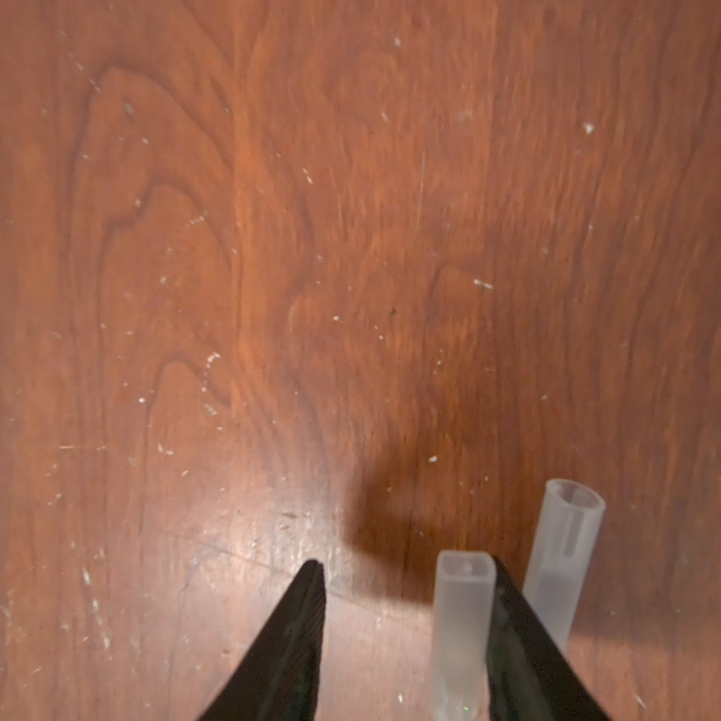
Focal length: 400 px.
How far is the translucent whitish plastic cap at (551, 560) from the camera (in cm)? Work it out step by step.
True span: about 1.3 cm
Edge pixels: (531, 555), (586, 571)
Span in pixels = sqrt((586 - 531)^2 + (571 - 555)^2) = 57 px
Distance from the camera = focal length * true span / span in pixels = 400 * 1.3 / 57 = 9.1 cm
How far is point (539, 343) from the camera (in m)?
0.10
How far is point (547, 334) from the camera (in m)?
0.10
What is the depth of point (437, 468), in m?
0.10
